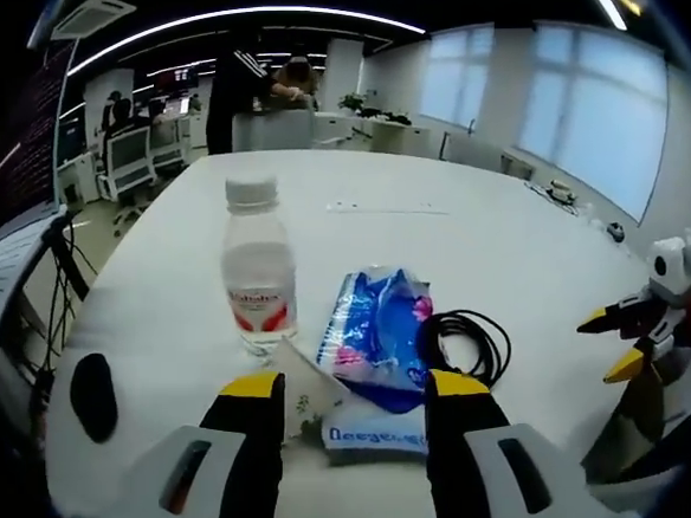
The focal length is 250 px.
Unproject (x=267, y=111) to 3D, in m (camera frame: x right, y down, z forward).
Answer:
(-0.424, -0.794, 1.136)

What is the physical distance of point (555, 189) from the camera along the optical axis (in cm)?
110.8

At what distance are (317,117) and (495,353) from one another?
3133mm

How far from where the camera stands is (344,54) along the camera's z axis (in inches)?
174.17

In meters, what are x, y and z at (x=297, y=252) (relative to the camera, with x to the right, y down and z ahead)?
(-0.072, -0.010, 0.374)

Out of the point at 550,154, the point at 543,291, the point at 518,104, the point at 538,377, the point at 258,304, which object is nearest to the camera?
the point at 258,304

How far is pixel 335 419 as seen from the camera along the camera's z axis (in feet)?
0.556

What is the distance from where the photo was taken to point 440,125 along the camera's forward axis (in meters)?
3.271

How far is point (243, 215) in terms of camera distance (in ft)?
0.445

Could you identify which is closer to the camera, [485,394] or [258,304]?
[485,394]

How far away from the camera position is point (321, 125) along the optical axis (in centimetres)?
279.2

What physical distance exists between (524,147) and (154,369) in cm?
308.1

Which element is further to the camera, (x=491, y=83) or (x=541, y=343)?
(x=491, y=83)

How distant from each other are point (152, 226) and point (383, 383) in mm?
513

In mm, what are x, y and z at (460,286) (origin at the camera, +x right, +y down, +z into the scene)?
(172, 41, 345)

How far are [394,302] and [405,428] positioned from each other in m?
0.133

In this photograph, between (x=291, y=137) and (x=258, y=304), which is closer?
(x=258, y=304)

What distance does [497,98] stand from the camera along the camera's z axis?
7.091ft

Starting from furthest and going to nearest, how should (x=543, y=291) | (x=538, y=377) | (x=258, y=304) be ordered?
(x=543, y=291)
(x=538, y=377)
(x=258, y=304)

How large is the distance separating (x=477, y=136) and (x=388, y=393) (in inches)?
134.08

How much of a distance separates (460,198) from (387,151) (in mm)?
2945

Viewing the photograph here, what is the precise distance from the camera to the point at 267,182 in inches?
5.15

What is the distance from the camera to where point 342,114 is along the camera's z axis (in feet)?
10.067
